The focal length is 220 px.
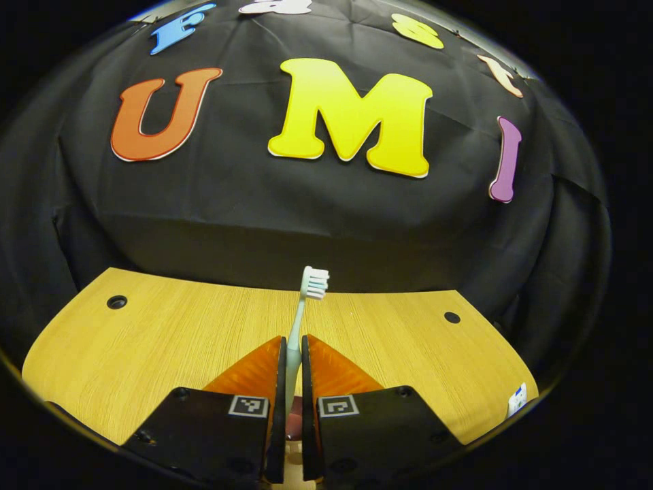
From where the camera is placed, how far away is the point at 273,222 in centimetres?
42.4

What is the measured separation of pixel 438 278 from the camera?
0.558 meters

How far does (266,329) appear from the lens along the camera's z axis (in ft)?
1.256

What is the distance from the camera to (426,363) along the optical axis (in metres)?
0.354

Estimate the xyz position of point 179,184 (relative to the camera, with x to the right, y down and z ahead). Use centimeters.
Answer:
(-29.6, -14.5, 35.7)

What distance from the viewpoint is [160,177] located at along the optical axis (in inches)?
13.40

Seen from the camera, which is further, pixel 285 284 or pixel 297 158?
pixel 285 284

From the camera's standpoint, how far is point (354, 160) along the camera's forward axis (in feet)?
1.376

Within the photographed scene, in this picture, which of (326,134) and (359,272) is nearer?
(326,134)

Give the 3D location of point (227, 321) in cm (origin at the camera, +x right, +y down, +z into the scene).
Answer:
(-19.1, 17.2, 37.2)

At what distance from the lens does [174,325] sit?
0.308 m

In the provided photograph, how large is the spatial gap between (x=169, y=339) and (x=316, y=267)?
34.7 cm

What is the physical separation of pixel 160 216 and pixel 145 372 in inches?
14.05

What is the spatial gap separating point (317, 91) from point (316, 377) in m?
0.518

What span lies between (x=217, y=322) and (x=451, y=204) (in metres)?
0.592

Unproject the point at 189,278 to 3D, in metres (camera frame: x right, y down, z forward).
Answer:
(-0.328, 0.091, 0.444)

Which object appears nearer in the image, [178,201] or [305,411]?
[305,411]

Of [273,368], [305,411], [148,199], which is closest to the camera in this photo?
[305,411]

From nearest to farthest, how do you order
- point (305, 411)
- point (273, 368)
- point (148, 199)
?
point (305, 411) → point (273, 368) → point (148, 199)

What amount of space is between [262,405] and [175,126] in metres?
0.530

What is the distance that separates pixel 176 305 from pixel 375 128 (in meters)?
0.601

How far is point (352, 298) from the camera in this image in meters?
0.529

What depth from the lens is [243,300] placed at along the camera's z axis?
0.448 metres
